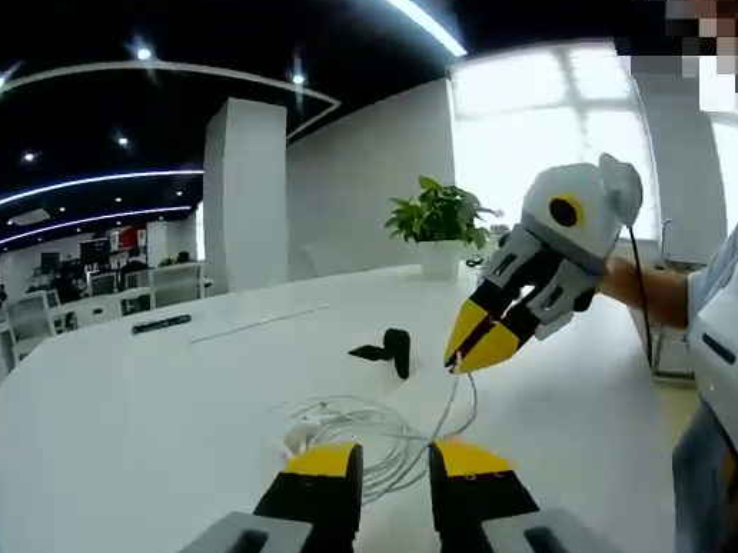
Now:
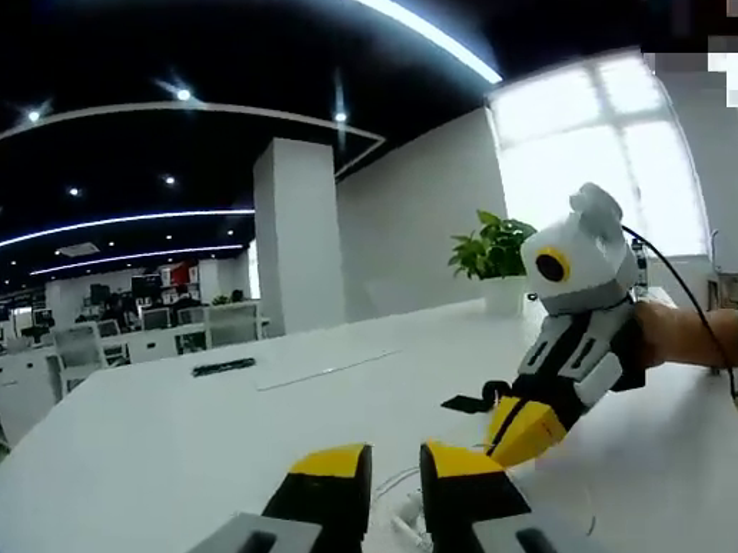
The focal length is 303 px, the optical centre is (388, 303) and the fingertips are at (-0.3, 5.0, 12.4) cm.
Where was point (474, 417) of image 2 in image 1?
[376, 364]
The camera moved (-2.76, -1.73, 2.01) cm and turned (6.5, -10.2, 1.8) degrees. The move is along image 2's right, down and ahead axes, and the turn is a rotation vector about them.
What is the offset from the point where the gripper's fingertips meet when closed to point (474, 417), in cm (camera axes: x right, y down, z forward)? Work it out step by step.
In image 1: (376, 364)
Lens distortion: too large to triangulate
Estimated depth: about 27.1 cm
Right of the camera: about 8.3 cm
Down from the camera: about 11.1 cm
From the fingertips = (right, down, depth) - fingertips = (8.3, 11.1, 27.1) - (-0.3, 5.0, 12.4) = (8.6, 6.1, 14.7) cm
If I closed now, would that point be between the fingertips? no
